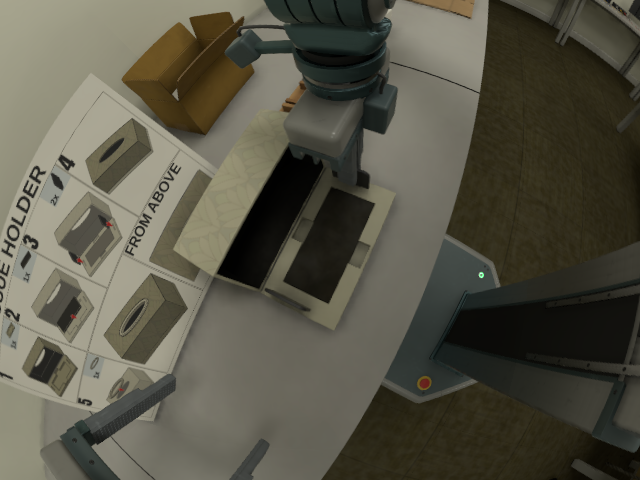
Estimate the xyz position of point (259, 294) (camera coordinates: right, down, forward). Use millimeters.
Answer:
(-84, 76, 359)

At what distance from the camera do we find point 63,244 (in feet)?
0.682

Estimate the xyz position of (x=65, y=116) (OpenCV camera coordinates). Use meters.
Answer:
(-0.286, -0.139, 0.178)

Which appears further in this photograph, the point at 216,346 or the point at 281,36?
the point at 281,36

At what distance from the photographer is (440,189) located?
1.200 feet

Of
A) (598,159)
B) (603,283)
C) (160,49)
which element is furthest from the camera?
(598,159)

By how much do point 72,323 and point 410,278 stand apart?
45.1 centimetres

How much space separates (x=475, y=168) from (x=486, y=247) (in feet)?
1.356

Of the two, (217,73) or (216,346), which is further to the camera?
(217,73)

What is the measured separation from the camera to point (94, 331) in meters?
0.245

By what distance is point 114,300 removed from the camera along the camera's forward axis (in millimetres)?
265

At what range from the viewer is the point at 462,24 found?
48.5 cm

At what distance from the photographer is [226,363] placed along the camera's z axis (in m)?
0.336

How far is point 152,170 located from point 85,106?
0.405 ft

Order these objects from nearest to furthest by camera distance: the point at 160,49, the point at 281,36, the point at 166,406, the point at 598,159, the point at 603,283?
1. the point at 603,283
2. the point at 166,406
3. the point at 160,49
4. the point at 281,36
5. the point at 598,159

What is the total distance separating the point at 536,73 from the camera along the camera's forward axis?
131.1 cm

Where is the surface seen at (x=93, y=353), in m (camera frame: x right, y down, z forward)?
(-0.305, 0.153, 0.244)

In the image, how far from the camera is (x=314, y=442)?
0.290m

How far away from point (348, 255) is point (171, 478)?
505mm

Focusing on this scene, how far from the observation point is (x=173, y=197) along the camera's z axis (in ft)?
0.998

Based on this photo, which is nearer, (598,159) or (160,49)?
(160,49)

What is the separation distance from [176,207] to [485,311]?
690 millimetres

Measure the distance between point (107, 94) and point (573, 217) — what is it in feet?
6.059
